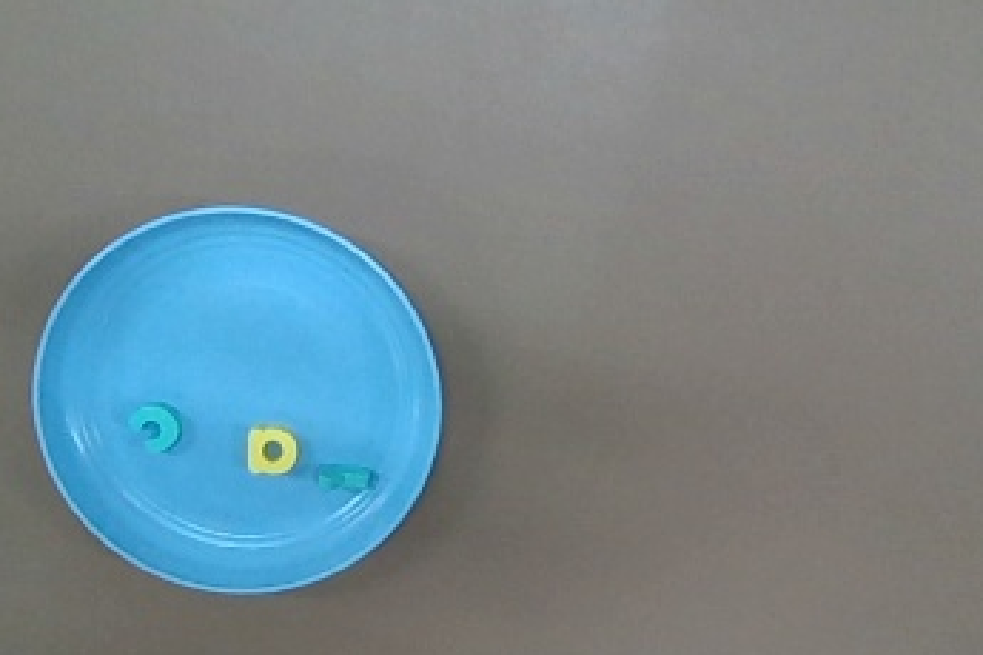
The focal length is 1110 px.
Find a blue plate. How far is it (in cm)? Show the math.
Pixel: (226, 323)
Edges: (35, 400), (440, 400)
Apparent size = 440 - 35 = 405 px
True size ≈ 19.8 cm
Distance = focal length · true size / apparent size = 1110 · 19.8 / 405 = 54.3 cm
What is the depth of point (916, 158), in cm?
56.8
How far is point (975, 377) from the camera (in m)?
0.600
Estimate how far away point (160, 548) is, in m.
0.565
